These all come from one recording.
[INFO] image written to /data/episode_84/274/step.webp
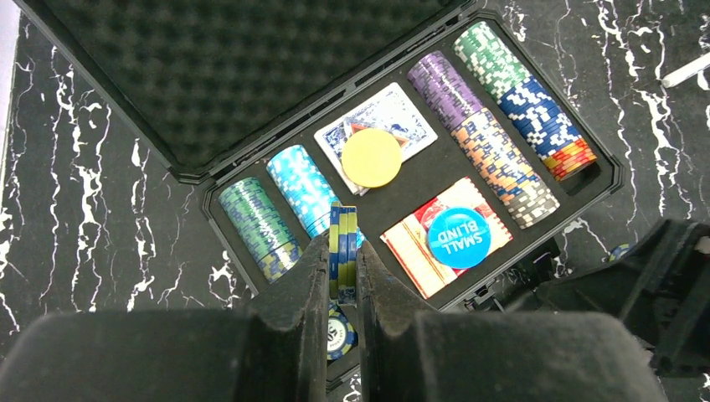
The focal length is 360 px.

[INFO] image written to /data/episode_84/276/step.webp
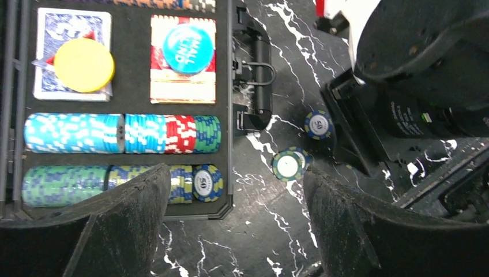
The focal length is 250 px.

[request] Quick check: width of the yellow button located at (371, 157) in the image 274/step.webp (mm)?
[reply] 51 millimetres.
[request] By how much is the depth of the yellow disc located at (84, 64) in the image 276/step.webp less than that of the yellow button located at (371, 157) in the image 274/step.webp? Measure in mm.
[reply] 75 millimetres.
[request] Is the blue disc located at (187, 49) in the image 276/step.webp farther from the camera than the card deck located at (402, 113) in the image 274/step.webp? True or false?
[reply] False.
